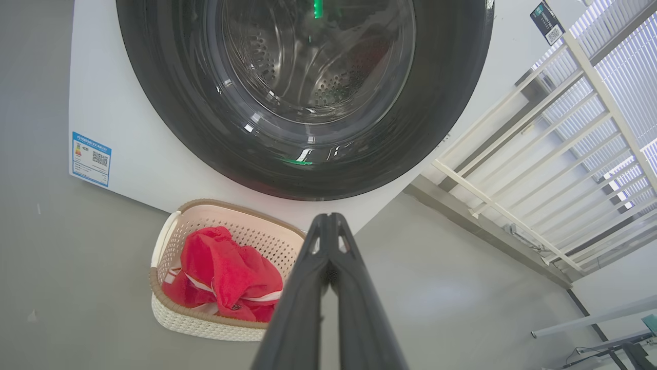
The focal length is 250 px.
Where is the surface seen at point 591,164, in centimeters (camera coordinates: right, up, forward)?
(168.4, 21.5, 152.4)

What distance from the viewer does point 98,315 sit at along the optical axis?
1.243 ft

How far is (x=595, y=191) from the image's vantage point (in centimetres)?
165.8

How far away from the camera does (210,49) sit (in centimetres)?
36.6

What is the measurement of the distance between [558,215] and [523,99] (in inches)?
41.04

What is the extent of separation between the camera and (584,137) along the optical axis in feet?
4.628

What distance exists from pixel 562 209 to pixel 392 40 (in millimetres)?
2130

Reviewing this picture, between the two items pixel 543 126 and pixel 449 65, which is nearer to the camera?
pixel 449 65

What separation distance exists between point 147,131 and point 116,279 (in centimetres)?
26.7

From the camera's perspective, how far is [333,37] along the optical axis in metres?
0.406

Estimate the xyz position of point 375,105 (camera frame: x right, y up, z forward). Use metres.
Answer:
(0.081, 0.161, 0.437)

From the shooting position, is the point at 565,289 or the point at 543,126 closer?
the point at 543,126

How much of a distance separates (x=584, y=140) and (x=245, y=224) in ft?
6.459

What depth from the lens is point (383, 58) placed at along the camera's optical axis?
40.5 cm

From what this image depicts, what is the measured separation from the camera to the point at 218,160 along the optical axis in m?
0.441

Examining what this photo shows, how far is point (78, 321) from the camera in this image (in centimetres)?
35.8
